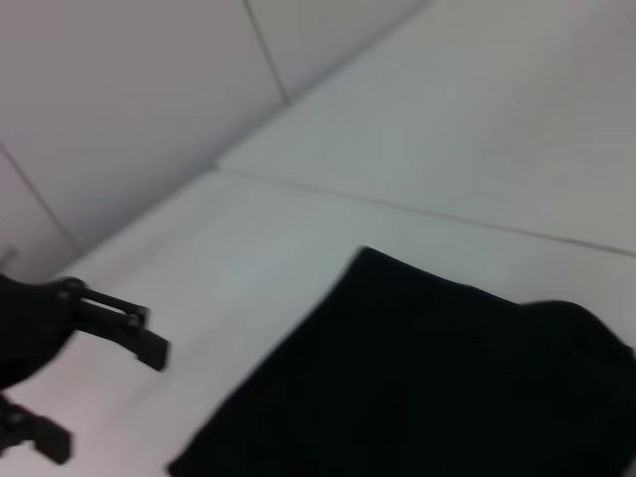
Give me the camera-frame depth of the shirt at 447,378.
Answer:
42.1 cm
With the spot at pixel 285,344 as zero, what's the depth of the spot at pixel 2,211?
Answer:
28.6 cm
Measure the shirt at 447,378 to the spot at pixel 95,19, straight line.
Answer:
66.4 cm
